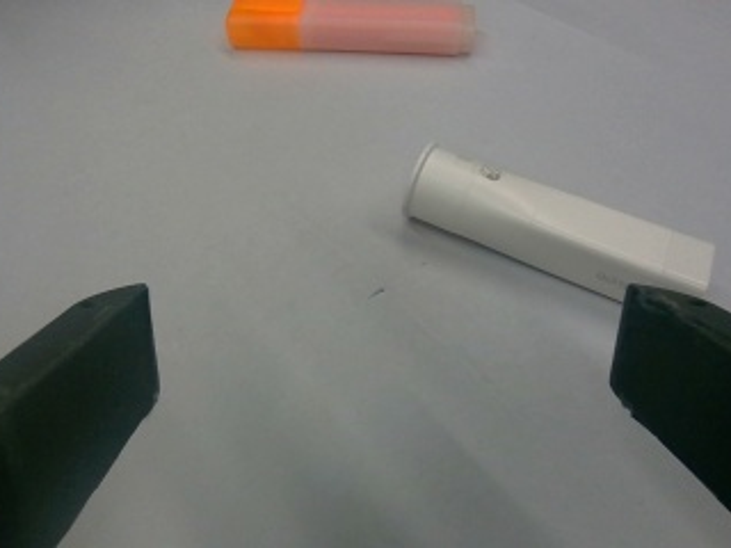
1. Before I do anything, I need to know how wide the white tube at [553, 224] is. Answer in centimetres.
Maybe 2.5 cm.
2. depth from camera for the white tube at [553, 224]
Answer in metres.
Around 0.146 m.
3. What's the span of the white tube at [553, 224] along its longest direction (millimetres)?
87 mm.
